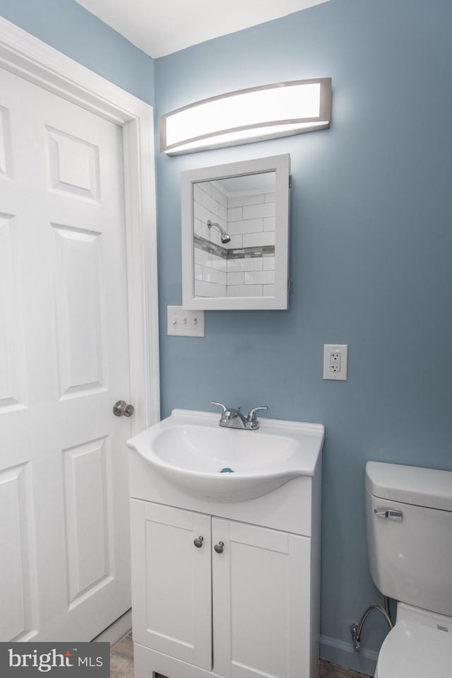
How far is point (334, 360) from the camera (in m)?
1.357
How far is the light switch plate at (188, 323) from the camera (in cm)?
159.4
